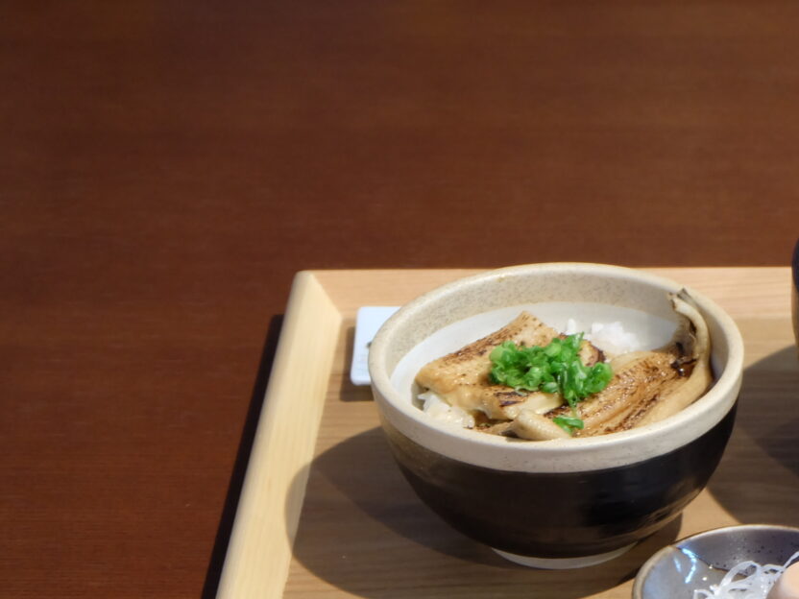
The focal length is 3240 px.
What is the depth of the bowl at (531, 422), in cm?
117.2
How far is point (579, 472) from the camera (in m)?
1.134
